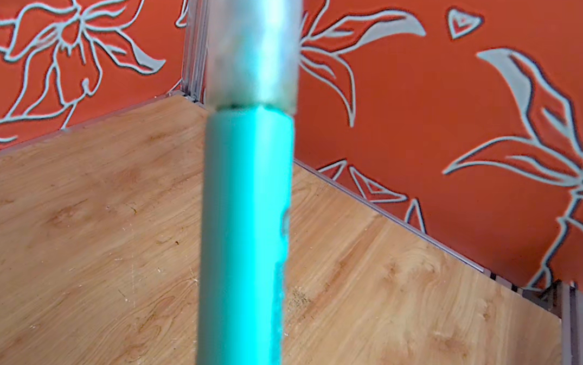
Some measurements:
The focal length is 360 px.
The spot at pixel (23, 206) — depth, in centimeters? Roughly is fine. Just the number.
40

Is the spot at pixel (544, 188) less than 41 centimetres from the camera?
No

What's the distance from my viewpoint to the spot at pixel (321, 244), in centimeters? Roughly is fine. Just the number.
51

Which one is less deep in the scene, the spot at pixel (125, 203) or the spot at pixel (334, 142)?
spot at pixel (125, 203)

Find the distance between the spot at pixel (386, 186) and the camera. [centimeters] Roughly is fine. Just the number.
69

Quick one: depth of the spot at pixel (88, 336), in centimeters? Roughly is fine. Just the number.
31

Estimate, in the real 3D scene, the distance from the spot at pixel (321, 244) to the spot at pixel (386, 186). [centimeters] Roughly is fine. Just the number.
23

